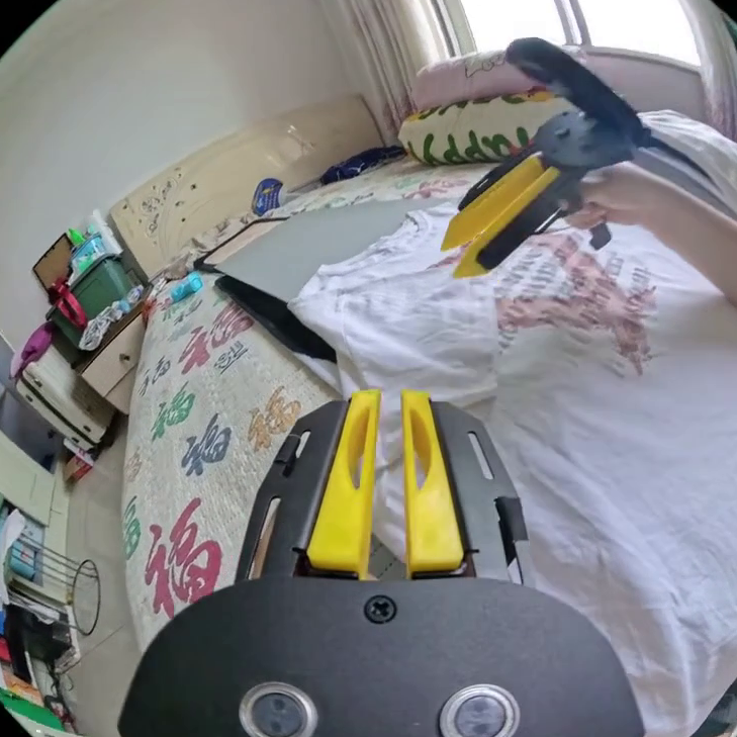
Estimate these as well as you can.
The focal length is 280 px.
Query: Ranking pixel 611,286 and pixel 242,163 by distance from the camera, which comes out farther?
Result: Pixel 242,163
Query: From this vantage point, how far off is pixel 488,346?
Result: 13.0 in
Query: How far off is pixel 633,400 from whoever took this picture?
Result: 8.3 in
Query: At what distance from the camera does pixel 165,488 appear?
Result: 15.1 in
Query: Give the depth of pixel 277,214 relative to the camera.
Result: 73.7 in
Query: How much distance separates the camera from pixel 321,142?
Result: 94.7 in
